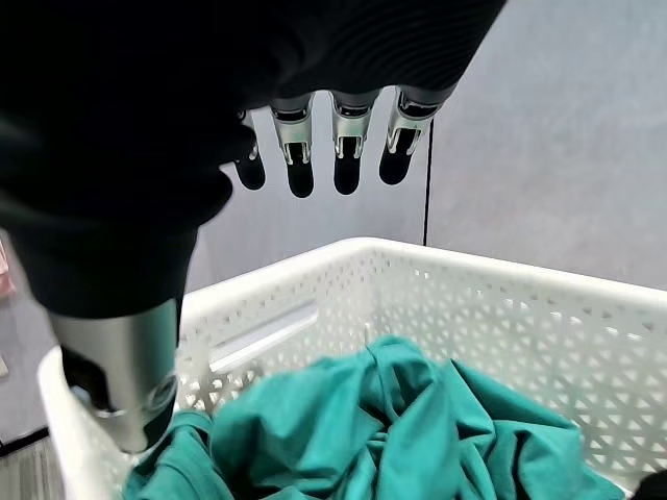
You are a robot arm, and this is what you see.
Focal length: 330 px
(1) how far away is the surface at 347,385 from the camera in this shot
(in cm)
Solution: Approximately 17.8 cm.
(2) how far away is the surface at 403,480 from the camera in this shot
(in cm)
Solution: Approximately 15.0 cm.
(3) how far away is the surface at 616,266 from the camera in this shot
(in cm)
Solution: Approximately 38.0 cm.
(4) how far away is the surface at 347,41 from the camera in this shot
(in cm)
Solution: Approximately 6.2 cm.
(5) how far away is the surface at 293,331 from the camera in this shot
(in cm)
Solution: Approximately 26.0 cm.
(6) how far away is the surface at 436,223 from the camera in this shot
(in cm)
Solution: Approximately 52.3 cm.
